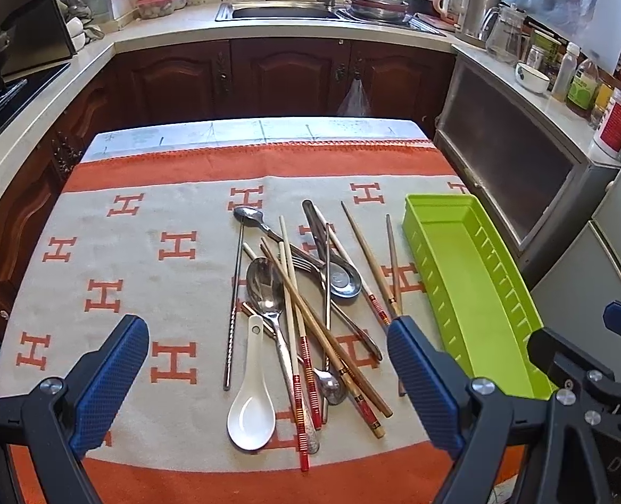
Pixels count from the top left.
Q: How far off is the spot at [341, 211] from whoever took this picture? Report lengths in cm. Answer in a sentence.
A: Relative to the camera, the spot at [341, 211] sits at a depth of 41.0 centimeters.
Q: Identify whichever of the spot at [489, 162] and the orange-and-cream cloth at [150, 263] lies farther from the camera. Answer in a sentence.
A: Of the spot at [489, 162] and the orange-and-cream cloth at [150, 263], the one with the larger depth is the spot at [489, 162].
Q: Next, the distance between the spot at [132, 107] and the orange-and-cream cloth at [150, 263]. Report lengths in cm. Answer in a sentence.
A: Taking depth into account, the spot at [132, 107] and the orange-and-cream cloth at [150, 263] are 73.9 centimeters apart.
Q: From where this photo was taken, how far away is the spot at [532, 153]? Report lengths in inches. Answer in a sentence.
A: From the viewpoint of this photo, the spot at [532, 153] is 25.5 inches away.
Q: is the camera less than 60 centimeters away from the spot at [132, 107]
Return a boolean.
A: False
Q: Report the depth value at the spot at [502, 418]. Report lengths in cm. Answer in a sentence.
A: The spot at [502, 418] appears at a camera distance of 6.3 centimeters.
